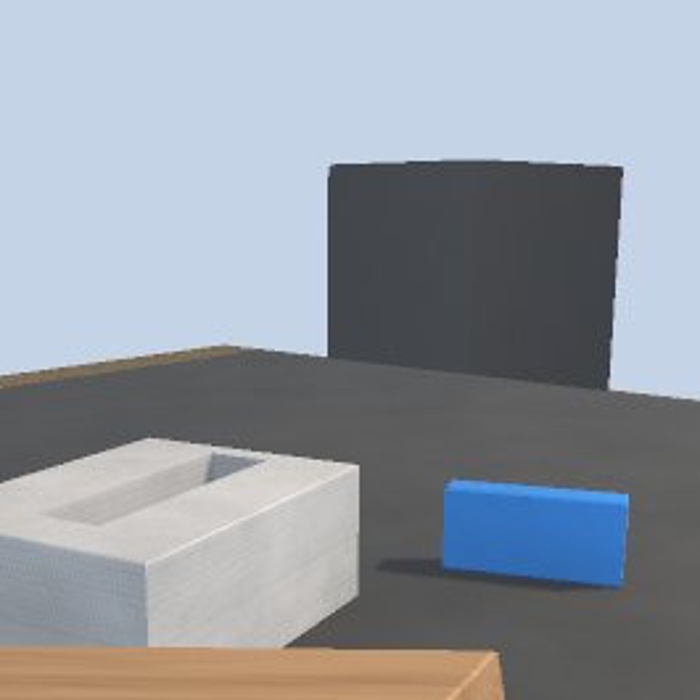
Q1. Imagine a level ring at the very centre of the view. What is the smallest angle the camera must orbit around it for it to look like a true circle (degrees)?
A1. 82°.

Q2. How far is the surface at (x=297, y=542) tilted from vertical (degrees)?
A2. 0°.

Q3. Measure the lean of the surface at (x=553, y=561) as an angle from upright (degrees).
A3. 0°.

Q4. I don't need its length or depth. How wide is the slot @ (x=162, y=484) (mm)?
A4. 21 mm.

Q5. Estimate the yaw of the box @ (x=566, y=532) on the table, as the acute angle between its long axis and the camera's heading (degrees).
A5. 74°.

